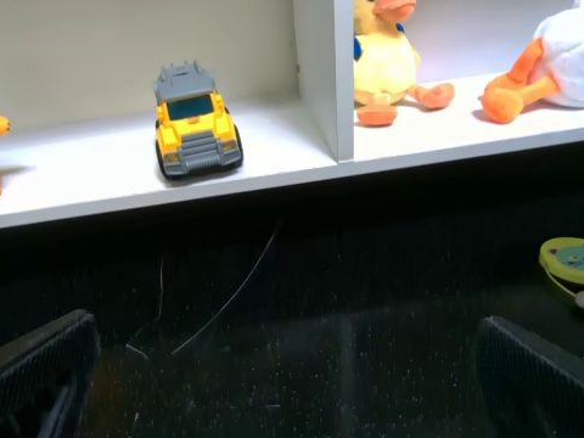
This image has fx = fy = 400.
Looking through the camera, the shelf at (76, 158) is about 13.8 inches away.
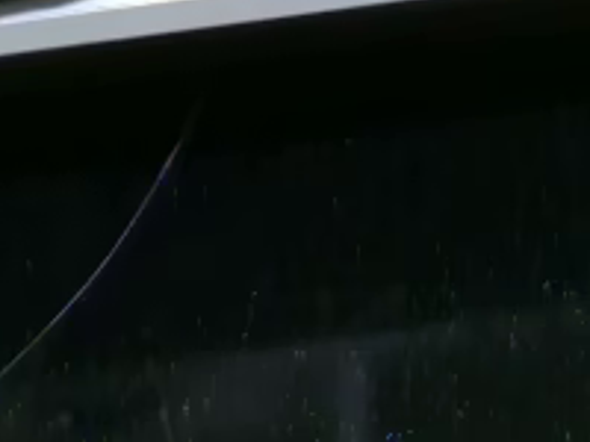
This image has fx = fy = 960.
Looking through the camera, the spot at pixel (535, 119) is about 16.4 inches away.
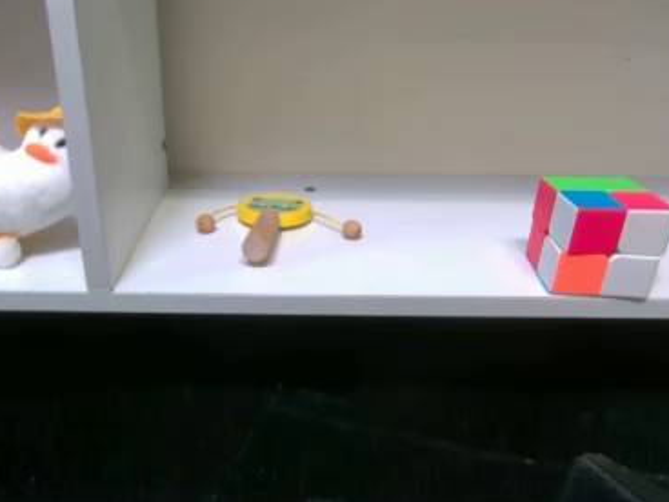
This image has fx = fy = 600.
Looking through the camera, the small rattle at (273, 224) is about 15.1 inches away.
